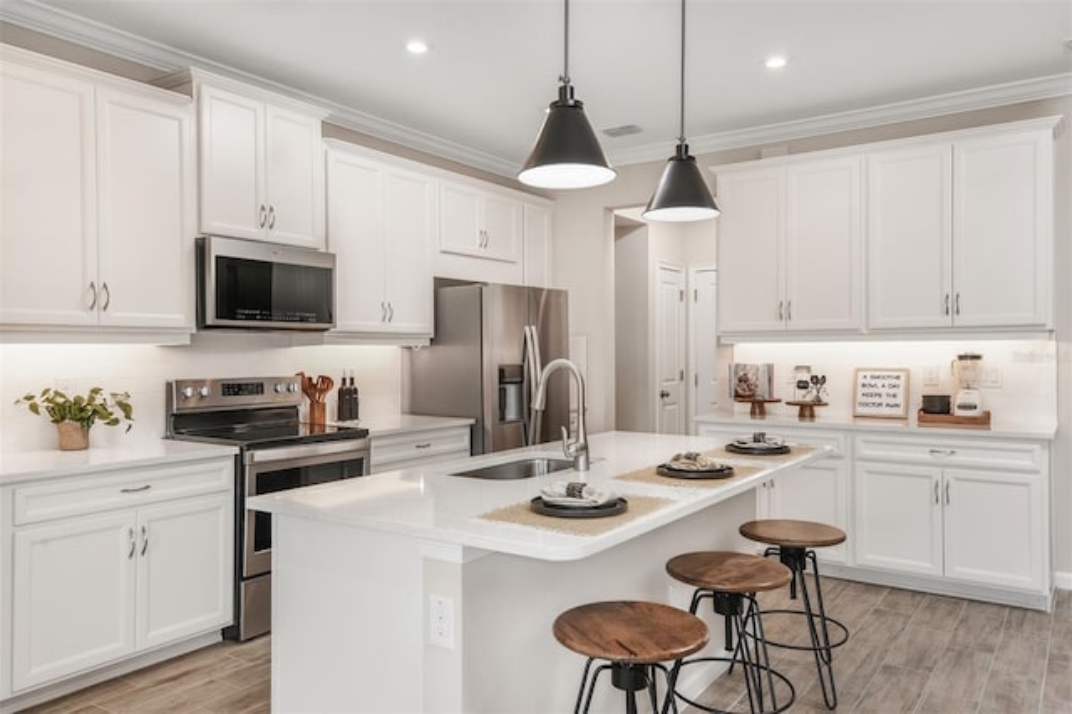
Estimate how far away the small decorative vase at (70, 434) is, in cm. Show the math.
Endpoints: (57, 435), (89, 435)
Actual size ≈ 13.6 cm
Size in pixels = 89 - 57 = 32 px
Focal length ≈ 780 px
Depth = focal length · actual size / size in pixels = 780 · 13.6 / 32 = 331.5 cm
